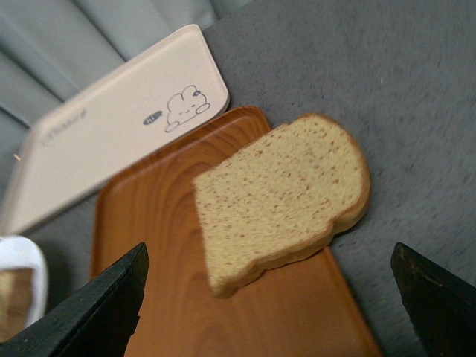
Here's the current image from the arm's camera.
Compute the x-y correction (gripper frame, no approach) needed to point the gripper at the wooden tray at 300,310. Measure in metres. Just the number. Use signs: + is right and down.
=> (0.035, 0.112)
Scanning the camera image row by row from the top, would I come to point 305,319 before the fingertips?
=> no
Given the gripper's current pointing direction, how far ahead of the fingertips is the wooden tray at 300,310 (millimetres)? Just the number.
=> 58
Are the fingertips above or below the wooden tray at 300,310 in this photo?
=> above
